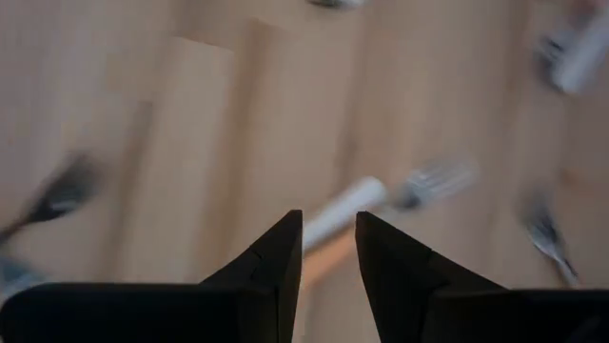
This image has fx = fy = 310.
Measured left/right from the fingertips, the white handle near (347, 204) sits 20 mm to the right.
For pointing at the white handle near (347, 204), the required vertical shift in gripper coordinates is down.
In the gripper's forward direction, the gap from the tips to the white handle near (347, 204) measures 109 mm.
